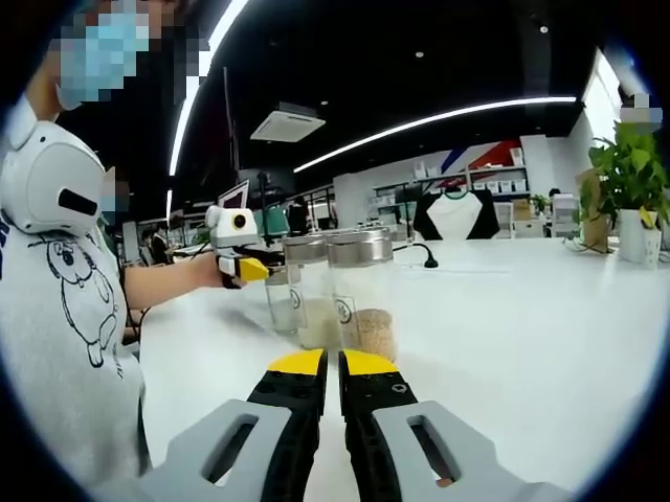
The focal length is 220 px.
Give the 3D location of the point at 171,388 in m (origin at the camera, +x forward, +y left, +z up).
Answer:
(0.141, 0.158, -0.136)

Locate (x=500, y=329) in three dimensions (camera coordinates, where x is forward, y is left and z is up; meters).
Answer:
(0.182, -0.188, -0.089)

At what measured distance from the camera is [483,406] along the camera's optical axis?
3.83 inches

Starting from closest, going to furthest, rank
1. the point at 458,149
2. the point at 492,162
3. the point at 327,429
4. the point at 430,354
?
1. the point at 327,429
2. the point at 430,354
3. the point at 492,162
4. the point at 458,149

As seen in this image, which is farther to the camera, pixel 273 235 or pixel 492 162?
pixel 492 162

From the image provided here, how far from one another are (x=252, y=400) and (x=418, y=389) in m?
0.135

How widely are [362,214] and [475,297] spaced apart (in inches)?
211.79

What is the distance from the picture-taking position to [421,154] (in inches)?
187.15

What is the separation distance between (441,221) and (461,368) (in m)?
1.084

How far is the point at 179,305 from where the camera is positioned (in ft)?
1.376

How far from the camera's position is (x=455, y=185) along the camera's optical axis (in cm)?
437.0

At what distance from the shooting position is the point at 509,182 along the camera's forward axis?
3.368 metres

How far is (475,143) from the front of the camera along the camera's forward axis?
3.873 meters

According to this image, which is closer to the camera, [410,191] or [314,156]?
[410,191]

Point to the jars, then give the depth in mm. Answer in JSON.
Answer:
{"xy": [360, 291], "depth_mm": 167}

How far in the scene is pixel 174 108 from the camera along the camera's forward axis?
1937 mm

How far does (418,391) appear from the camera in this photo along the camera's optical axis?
0.136m

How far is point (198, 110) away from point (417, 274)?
11.069ft
